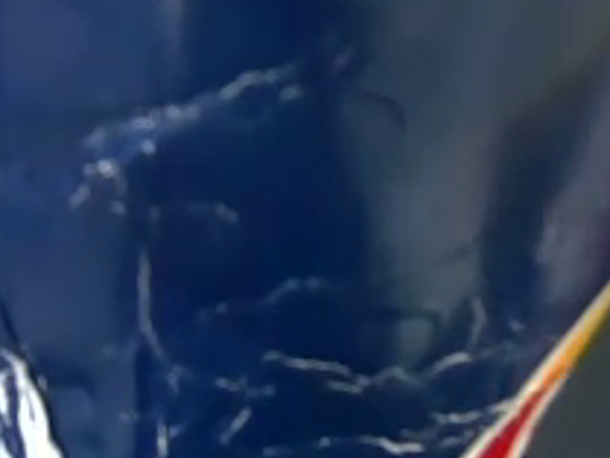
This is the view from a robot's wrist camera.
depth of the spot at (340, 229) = 0.052 meters.
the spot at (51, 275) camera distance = 0.052 meters.
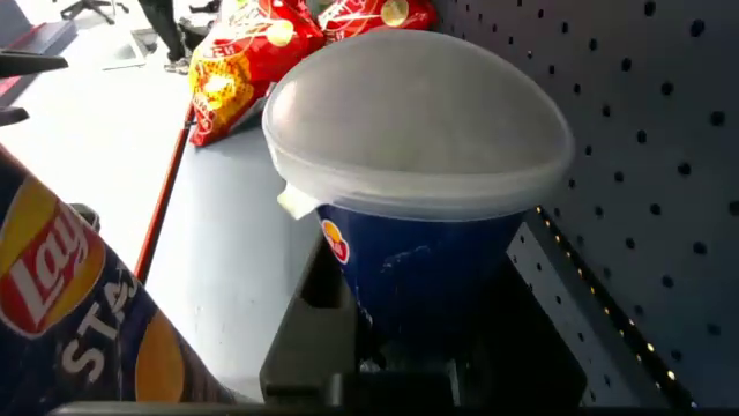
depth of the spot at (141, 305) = 0.160 meters.
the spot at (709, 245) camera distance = 0.157 meters.
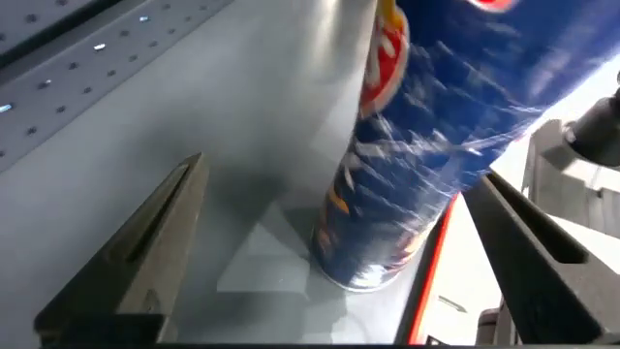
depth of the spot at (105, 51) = 0.255 meters.
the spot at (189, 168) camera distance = 0.111 meters.
